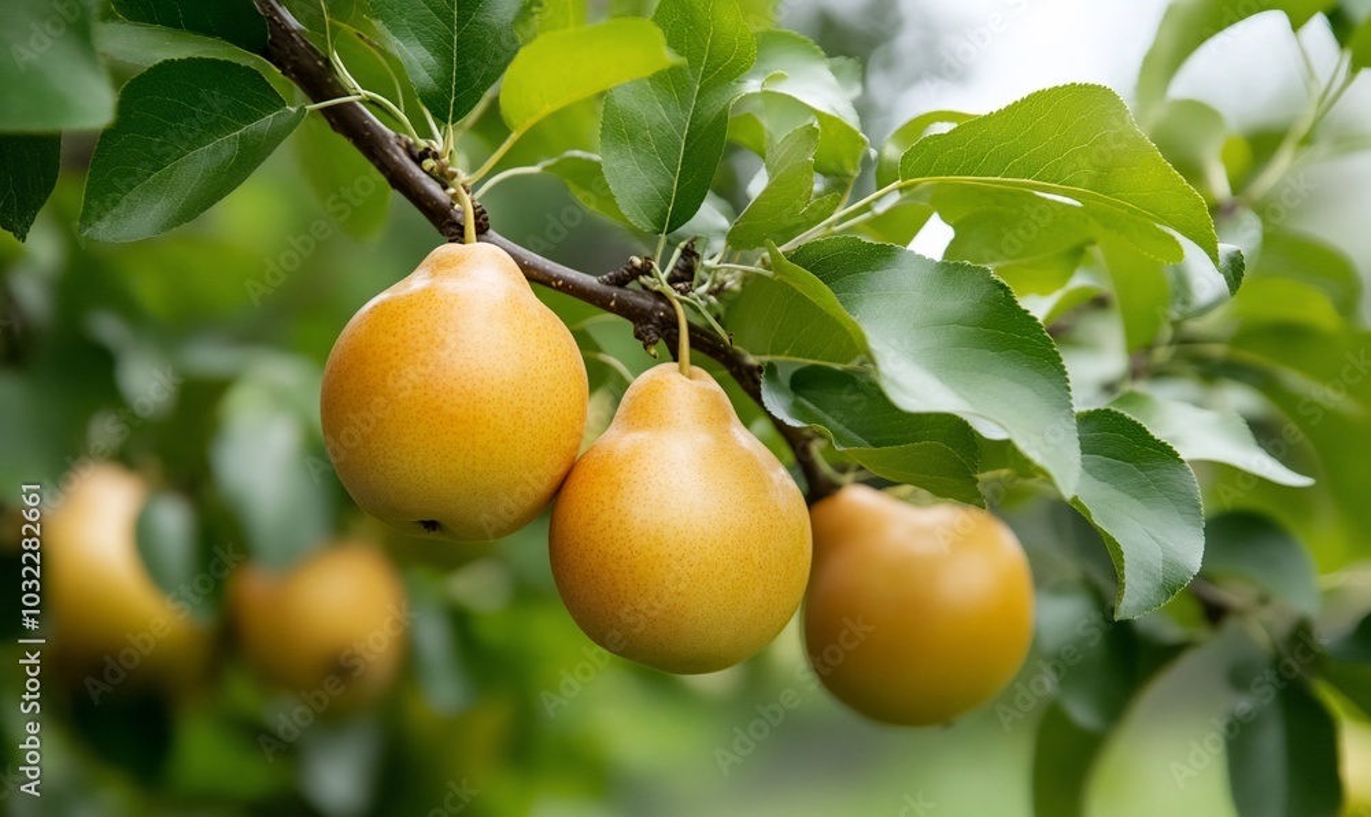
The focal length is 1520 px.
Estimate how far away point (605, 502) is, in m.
0.407
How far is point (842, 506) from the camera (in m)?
0.543
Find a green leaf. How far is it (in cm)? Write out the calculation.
Position in the image: (1067, 167)
Edge pixels: (916, 143), (1204, 203)
Size in pixels = √((1204 − 916)² + (203 − 143)²) = 294 px
True size ≈ 8.0 cm
Distance from the camera = focal length × true size / size in pixels = 1520 × 8.0 / 294 = 41.4 cm
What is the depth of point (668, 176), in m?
0.435
